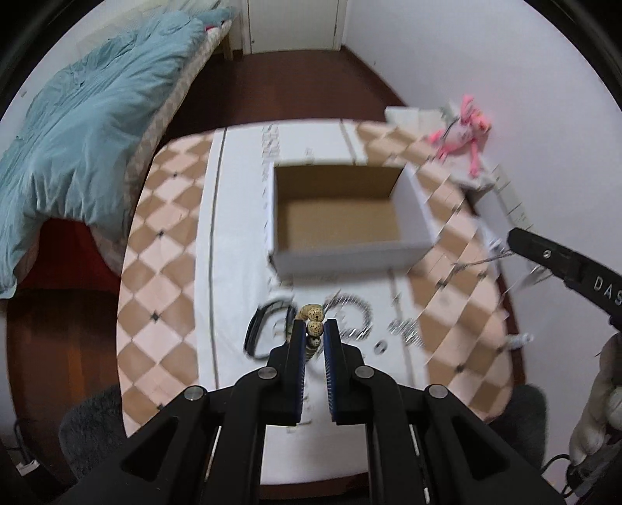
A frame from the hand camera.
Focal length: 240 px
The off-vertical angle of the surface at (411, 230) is 1°.
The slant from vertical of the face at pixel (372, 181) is 2°.
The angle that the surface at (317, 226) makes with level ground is 0°.
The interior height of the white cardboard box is 6.9 cm.
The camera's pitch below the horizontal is 65°.
